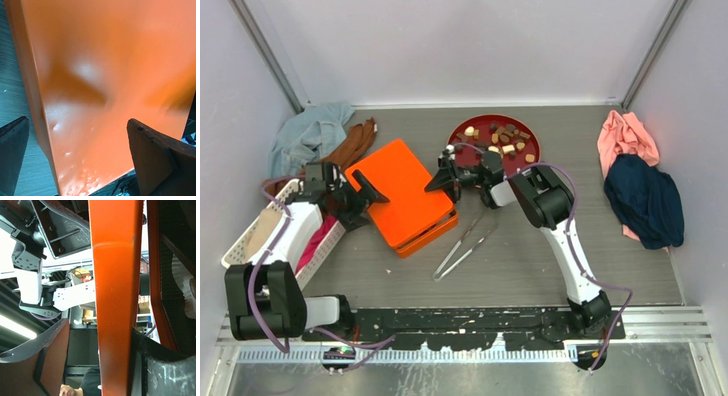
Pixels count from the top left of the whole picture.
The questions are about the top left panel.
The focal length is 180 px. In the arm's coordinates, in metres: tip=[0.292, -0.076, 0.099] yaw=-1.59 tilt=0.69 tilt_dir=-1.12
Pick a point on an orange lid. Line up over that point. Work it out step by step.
Orange lid: pixel (120, 61)
Where the gripper would land: (75, 118)
Offset right in the picture ~ 0.043 m
Offset up in the picture ~ 0.043 m
Picture right, in the arm's axes = (cos(yaw), sin(yaw)) = (cos(-1.59), sin(-1.59)) = (-0.019, -1.000)
Picture up, in the arm's axes = (-sin(yaw), cos(yaw)) = (1.000, -0.019)
Move = offset right * picture right + offset up * picture up = 0.043 * (-0.019, -1.000) + 0.043 * (1.000, -0.019) = (0.042, -0.044) m
Target = tip + move = (0.292, -0.076) + (0.042, -0.044) = (0.334, -0.120) m
Distance to move = sqrt(0.042**2 + (-0.044)**2) = 0.061 m
Lined up to begin with (within 0.02 m)? 0.061 >= 0.02, so no
